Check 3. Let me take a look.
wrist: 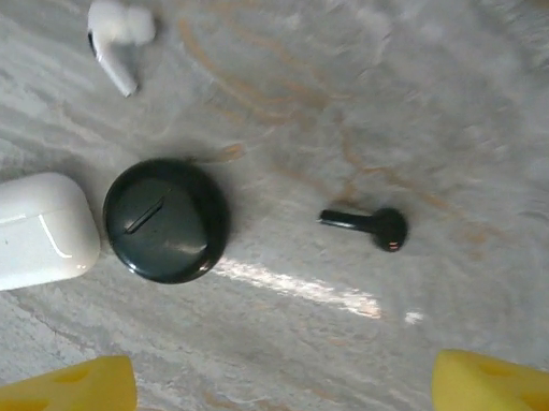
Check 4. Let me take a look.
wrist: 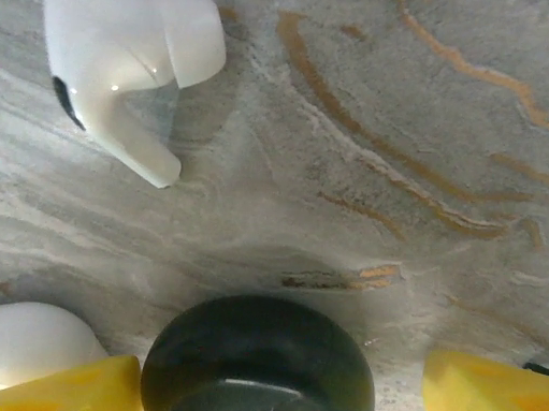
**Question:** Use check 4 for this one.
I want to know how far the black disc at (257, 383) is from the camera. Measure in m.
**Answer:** 0.073 meters

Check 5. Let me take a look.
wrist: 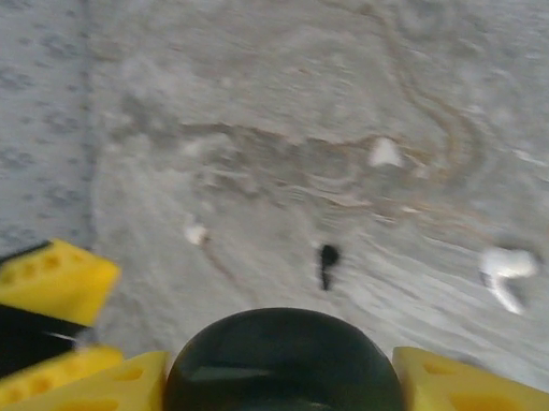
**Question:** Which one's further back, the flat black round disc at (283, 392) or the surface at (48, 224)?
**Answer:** The surface at (48, 224)

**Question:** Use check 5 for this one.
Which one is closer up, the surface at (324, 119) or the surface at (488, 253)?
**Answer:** The surface at (488, 253)

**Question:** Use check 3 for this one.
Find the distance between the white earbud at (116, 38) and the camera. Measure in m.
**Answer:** 0.148 meters

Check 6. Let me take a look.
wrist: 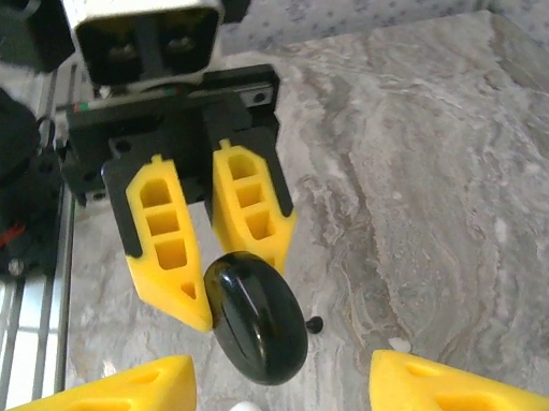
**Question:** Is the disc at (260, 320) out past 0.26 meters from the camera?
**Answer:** No

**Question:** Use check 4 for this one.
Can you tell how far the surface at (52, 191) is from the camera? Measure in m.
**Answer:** 0.080 meters

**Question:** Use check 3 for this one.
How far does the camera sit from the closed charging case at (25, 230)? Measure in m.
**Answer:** 0.164 meters

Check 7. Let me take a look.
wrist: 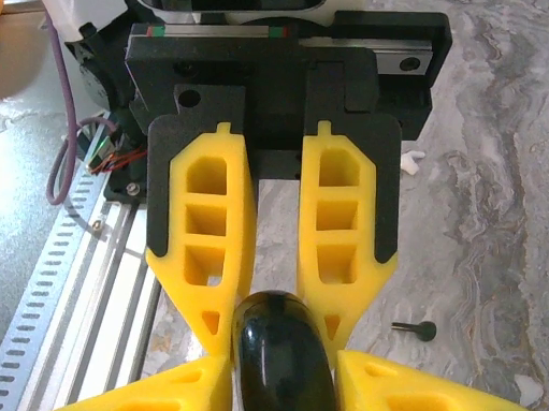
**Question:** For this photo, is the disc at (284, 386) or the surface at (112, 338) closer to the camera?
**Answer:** The disc at (284, 386)

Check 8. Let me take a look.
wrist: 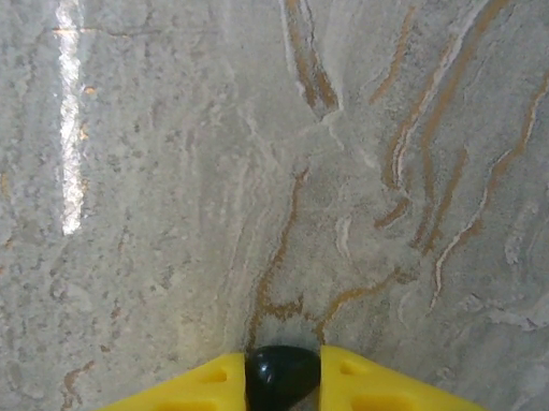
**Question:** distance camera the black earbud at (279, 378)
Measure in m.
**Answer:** 0.085 meters

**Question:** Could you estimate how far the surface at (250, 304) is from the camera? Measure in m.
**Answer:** 0.091 meters

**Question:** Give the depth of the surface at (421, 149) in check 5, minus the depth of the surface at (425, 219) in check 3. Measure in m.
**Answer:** 0.078 meters

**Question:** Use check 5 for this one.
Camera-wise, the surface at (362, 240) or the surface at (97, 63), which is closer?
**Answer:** The surface at (362, 240)

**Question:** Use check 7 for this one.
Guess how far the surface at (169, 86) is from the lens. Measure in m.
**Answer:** 0.125 meters

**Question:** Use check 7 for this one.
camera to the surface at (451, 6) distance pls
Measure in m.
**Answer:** 0.554 meters

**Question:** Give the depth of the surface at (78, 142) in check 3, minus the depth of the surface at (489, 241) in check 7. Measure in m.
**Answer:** -0.185 meters

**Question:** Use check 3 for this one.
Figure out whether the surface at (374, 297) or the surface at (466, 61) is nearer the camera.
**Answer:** The surface at (466, 61)

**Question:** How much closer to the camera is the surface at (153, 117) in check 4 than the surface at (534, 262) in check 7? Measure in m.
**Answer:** 0.271 meters

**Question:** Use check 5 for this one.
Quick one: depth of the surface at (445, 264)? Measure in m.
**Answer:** 0.227 meters

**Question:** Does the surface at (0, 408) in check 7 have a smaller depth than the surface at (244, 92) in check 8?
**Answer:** No

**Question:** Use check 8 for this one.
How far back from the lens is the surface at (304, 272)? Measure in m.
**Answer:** 0.089 meters

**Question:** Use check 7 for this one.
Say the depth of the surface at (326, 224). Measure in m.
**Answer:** 0.118 meters

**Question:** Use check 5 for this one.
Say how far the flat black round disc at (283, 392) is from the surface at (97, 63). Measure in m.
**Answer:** 0.648 meters

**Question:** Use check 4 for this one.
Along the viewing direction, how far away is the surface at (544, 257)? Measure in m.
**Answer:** 0.077 meters

